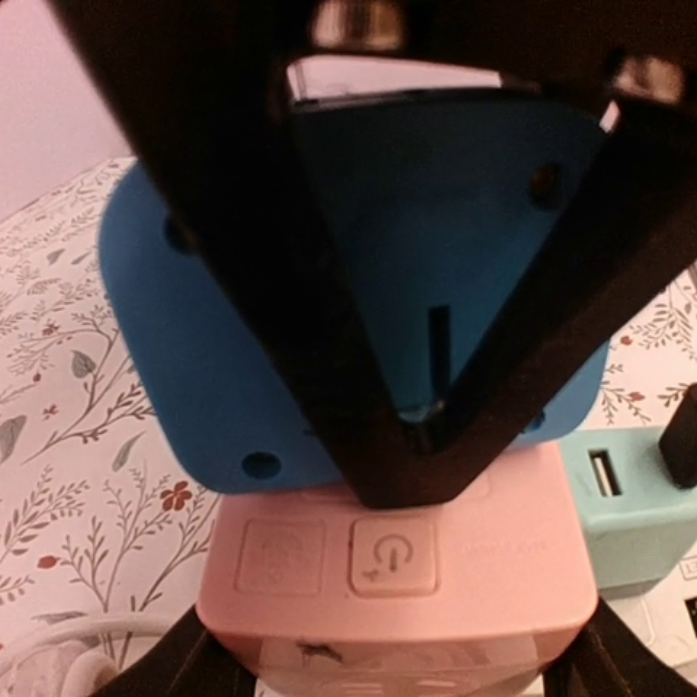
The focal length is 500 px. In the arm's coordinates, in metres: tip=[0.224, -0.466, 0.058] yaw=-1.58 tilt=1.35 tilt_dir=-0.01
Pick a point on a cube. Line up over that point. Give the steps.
Cube: pixel (401, 572)
Going straight down, the gripper lands at: (398, 597)
Gap right in the picture: about 0.001 m
Gap up in the picture: about -0.011 m (measured in the arm's xy plane; from this camera angle, the point appears above the landing spot)
Picture right, in the arm's axes = (cos(yaw), sin(yaw)) = (cos(-1.58), sin(-1.58)) = (-0.009, -1.000)
Picture up, in the arm's axes = (-sin(yaw), cos(yaw)) = (1.000, -0.009)
Move = gap right * picture right + gap up * picture up = 0.001 * (-0.009, -1.000) + (-0.011) * (1.000, -0.009) = (-0.011, -0.001) m
Goal = tip + move = (0.224, -0.466) + (-0.011, -0.001) = (0.213, -0.467) m
Length of the move = sqrt((-0.011)^2 + (-0.001)^2) = 0.011 m
Lined up before moving (within 0.02 m)? 0.011 < 0.02, so yes
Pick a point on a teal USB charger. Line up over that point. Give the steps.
Teal USB charger: pixel (648, 501)
Going straight down, the gripper lands at: (398, 597)
Gap right in the picture: about 0.049 m
Gap up in the picture: about 0.006 m
Picture right, in the arm's axes = (cos(yaw), sin(yaw)) = (cos(-1.58), sin(-1.58)) = (-0.009, -1.000)
Picture up, in the arm's axes = (-sin(yaw), cos(yaw)) = (1.000, -0.009)
Move = gap right * picture right + gap up * picture up = 0.049 * (-0.009, -1.000) + 0.006 * (1.000, -0.009) = (0.006, -0.049) m
Goal = tip + move = (0.224, -0.466) + (0.006, -0.049) = (0.230, -0.515) m
Length of the move = sqrt(0.006^2 + (-0.049)^2) = 0.049 m
Lined up before moving (within 0.02 m)? 0.049 >= 0.02, so no
